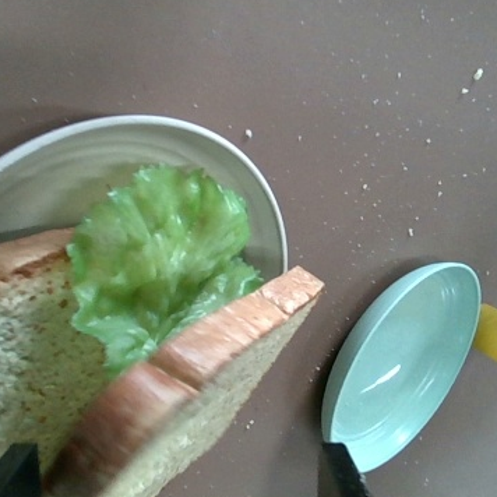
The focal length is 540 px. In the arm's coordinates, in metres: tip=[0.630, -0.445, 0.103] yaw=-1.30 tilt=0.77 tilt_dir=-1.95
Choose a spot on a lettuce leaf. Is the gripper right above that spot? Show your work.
Lettuce leaf: at (155, 250)
Where the gripper would land: (160, 438)
Offset right in the picture ≈ 0.041 m
Offset up in the picture ≈ 0.026 m
Picture right, in the arm's axes = (cos(yaw), sin(yaw)) = (cos(-1.30), sin(-1.30)) = (0.267, -0.964)
Picture up, in the arm's axes = (-sin(yaw), cos(yaw)) = (0.964, 0.267)
Move = offset right × picture right + offset up × picture up = 0.041 × (0.267, -0.964) + 0.026 × (0.964, 0.267) = (0.036, -0.033) m
Goal = tip + move = (0.630, -0.445) + (0.036, -0.033) = (0.666, -0.478) m
Distance to move = √(0.036² + (-0.033)²) = 0.049 m
Lined up (within 0.02 m)? 0.049 ≥ 0.02, so no
